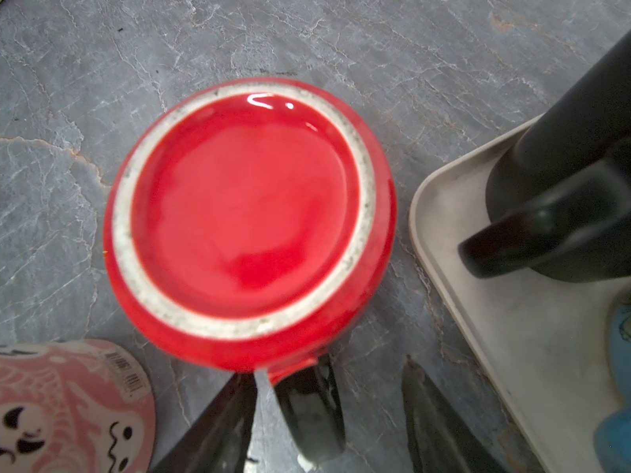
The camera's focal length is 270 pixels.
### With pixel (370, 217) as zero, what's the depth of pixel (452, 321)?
70mm.

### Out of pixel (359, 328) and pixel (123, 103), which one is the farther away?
Pixel (123, 103).

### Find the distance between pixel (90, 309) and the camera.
154mm.

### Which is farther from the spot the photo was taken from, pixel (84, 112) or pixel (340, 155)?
Pixel (84, 112).

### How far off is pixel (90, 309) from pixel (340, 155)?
166mm.

